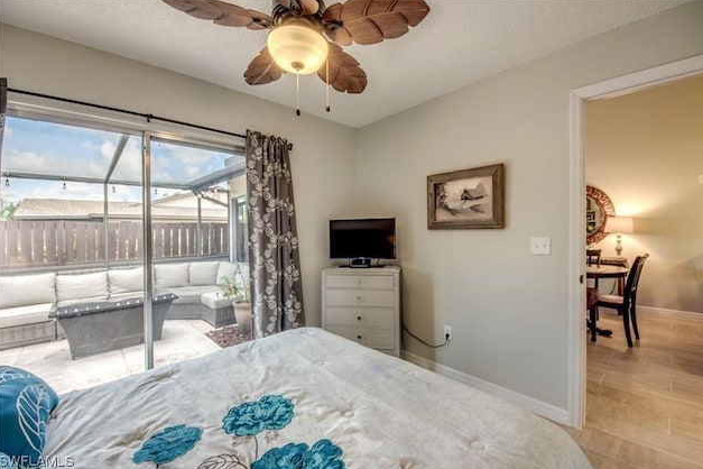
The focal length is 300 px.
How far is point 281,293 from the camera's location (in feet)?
9.07

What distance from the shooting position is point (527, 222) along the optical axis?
222cm

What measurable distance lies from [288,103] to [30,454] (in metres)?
2.76

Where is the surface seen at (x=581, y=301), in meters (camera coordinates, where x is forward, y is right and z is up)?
(2.00, 1.56, -0.45)

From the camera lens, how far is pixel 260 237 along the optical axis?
2.62 m

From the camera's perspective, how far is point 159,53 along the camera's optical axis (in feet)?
6.72

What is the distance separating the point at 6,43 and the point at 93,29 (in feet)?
1.52

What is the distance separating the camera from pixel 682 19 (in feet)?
5.37

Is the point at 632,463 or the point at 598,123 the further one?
the point at 598,123

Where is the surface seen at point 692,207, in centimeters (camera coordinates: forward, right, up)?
(424, 490, 39)

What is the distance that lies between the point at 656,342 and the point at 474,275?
108 inches

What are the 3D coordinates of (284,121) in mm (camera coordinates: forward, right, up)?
(2907, -657, 1097)

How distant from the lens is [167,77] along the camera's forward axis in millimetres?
2264

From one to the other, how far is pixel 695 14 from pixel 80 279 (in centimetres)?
422

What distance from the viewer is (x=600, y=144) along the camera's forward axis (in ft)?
15.8

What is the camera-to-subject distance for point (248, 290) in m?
2.76

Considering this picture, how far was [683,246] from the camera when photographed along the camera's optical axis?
4.33m

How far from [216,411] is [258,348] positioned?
57 centimetres

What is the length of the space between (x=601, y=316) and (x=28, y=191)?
21.7 ft

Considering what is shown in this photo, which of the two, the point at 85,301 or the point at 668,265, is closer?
the point at 85,301

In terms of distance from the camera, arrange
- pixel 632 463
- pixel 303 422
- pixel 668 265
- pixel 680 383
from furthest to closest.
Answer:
pixel 668 265 > pixel 680 383 > pixel 632 463 > pixel 303 422

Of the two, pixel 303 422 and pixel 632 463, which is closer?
pixel 303 422

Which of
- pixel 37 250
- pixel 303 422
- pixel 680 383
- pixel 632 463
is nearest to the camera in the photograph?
pixel 303 422
